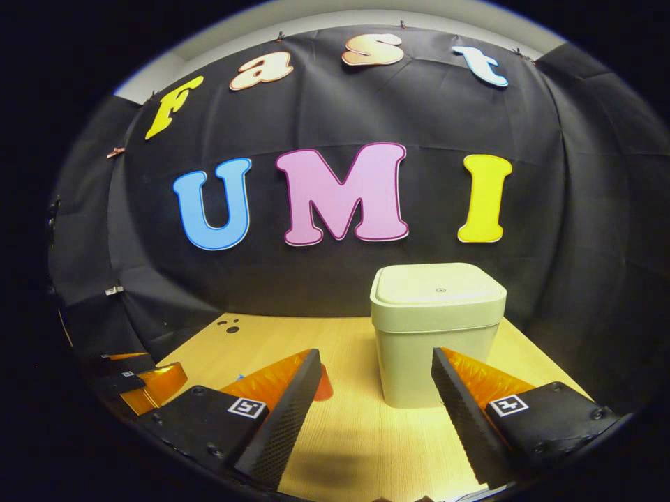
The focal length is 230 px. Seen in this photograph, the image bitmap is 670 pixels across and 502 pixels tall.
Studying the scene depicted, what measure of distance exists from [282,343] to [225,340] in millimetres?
232

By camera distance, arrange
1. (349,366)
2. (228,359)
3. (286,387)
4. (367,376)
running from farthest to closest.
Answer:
(228,359) → (349,366) → (367,376) → (286,387)

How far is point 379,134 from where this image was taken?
1.672 feet

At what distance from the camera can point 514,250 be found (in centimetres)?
55.8

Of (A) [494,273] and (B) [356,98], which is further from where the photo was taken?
(A) [494,273]

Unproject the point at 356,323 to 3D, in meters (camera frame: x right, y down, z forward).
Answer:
(0.065, 0.277, 0.715)

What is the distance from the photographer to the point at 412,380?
28.0cm

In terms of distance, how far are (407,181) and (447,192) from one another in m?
0.117

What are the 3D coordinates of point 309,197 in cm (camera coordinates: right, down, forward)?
(-7.2, -16.2, 59.0)

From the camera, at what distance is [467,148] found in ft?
1.569

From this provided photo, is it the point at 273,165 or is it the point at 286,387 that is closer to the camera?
the point at 286,387

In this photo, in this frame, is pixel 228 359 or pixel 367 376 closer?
pixel 367 376

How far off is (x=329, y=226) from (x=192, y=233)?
47.5 cm

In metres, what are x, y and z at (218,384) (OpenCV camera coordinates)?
(-0.331, 0.384, 0.428)

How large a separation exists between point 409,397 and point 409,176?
57.7 cm

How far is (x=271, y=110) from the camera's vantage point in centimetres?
51.0

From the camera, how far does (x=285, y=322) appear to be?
0.784 metres

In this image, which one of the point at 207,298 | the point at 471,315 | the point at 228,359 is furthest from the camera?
the point at 207,298

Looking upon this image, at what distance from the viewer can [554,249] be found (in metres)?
0.512

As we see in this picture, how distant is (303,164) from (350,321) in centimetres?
58.1

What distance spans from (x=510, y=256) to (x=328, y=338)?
2.183 ft

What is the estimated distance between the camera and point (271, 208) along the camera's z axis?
24.19 inches

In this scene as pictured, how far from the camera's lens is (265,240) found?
25.94 inches
